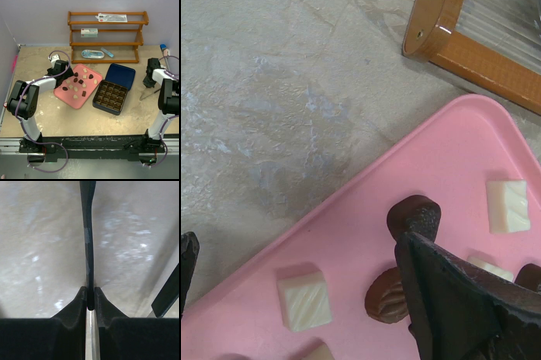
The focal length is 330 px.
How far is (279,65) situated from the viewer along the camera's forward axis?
18.7 centimetres

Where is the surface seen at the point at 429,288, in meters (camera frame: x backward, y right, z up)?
(-0.126, 0.025, -0.040)

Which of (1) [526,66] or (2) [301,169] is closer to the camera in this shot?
(2) [301,169]

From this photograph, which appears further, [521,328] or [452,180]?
[452,180]

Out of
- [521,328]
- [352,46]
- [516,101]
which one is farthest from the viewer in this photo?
[516,101]

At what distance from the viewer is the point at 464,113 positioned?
0.228 m

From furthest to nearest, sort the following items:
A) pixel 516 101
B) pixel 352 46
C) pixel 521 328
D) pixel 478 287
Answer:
pixel 516 101, pixel 352 46, pixel 478 287, pixel 521 328

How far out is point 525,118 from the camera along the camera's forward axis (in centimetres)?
25.3

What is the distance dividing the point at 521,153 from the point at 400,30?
114 mm

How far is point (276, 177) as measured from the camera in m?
0.183

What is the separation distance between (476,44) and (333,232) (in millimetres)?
141

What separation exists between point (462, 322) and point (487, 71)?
0.161 meters

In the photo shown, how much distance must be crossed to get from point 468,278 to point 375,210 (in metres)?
0.108

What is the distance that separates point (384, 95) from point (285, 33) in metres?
0.069

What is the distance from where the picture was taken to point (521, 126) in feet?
0.827

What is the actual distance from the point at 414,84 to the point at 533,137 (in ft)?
0.333

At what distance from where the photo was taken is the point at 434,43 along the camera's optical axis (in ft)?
0.619

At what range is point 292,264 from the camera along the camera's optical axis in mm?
183

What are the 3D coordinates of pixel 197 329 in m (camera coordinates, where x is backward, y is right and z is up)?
(-0.163, -0.085, -0.078)

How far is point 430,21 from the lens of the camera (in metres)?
0.188

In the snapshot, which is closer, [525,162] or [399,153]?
[399,153]

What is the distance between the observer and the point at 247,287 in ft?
0.570

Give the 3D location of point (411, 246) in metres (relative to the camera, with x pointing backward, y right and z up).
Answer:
(-0.148, 0.021, -0.029)
